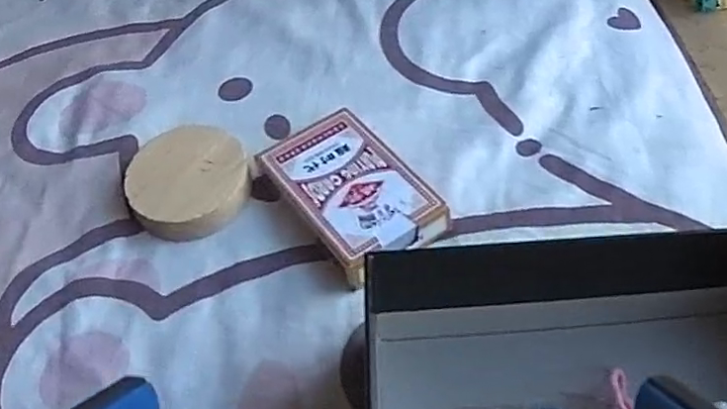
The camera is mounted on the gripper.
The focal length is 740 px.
Which direction of camera yaw, left or right, would bring the round wooden disc closer to the middle of the image? left
Does the left half of the photo contain less or more of the black box at x=477, y=338 than the right half? less
